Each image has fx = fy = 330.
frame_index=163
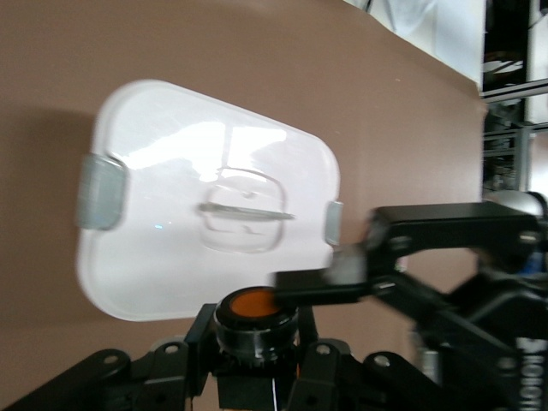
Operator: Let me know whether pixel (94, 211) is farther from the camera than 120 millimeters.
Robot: yep
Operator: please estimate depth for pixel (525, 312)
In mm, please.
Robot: 167
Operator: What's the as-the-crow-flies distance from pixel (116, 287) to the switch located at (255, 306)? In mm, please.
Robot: 222
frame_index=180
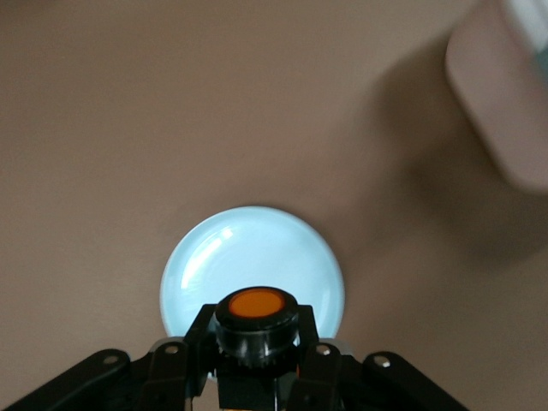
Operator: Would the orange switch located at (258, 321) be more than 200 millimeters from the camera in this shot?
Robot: nope
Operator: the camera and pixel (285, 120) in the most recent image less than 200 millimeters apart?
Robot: nope
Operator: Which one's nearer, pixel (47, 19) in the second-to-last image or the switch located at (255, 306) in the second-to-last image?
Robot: switch located at (255, 306) in the second-to-last image
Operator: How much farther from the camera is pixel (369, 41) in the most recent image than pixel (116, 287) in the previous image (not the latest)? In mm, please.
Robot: 51
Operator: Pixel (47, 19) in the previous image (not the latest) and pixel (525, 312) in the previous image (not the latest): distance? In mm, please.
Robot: 527
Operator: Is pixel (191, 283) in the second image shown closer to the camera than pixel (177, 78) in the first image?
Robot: yep
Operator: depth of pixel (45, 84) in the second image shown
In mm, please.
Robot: 356
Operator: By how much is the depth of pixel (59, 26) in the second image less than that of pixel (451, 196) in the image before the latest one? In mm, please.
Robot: 730
